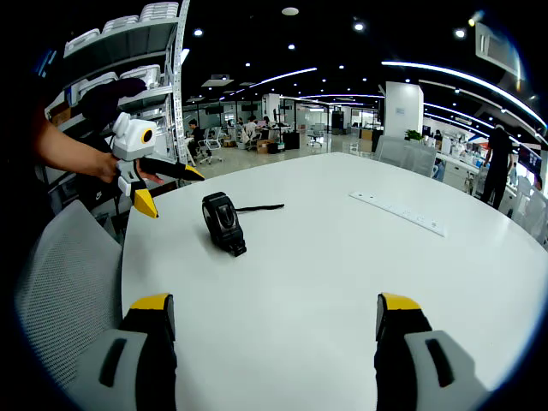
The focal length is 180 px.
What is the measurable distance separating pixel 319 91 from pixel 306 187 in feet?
20.704

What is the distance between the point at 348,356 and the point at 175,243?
342 mm

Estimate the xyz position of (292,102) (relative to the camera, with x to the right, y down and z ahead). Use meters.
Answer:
(0.531, -3.687, 5.426)

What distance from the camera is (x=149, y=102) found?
84.5 centimetres

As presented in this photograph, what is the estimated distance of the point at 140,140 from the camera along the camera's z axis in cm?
22.3

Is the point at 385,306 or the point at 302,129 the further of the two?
the point at 302,129

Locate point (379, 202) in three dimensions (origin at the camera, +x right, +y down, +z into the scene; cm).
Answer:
(28.1, -2.0, 43.9)

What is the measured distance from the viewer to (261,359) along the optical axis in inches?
5.51

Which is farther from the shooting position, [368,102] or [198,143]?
[368,102]

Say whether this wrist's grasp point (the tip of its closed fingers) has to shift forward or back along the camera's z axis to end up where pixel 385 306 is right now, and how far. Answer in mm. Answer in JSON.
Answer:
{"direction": "back", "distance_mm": 45}

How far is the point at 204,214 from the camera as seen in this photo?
321 millimetres

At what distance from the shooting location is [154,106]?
3.505ft

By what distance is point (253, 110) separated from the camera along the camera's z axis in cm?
575.1

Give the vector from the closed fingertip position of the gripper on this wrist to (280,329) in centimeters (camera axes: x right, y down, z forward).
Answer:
(0.0, 7.3, 4.8)

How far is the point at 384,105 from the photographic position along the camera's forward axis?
4420 mm

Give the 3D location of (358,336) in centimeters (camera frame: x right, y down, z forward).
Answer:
(9.2, 14.3, 15.3)

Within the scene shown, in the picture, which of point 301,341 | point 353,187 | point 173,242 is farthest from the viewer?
point 353,187

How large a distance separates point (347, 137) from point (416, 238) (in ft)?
18.709

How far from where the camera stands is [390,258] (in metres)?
0.258

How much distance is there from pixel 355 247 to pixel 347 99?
21.583 feet

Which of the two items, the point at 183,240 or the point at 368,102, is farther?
the point at 368,102

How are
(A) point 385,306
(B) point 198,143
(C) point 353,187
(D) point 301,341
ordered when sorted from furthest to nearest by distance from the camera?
(B) point 198,143 > (C) point 353,187 > (D) point 301,341 > (A) point 385,306

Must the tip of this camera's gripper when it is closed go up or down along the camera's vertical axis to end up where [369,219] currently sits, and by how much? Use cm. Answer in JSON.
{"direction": "up", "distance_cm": 4.0}

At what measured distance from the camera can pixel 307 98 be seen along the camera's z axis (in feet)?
17.675

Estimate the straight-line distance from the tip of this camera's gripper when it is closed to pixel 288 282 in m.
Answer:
0.118

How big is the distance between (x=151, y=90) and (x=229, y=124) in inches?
215.59

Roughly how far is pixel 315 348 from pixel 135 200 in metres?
0.287
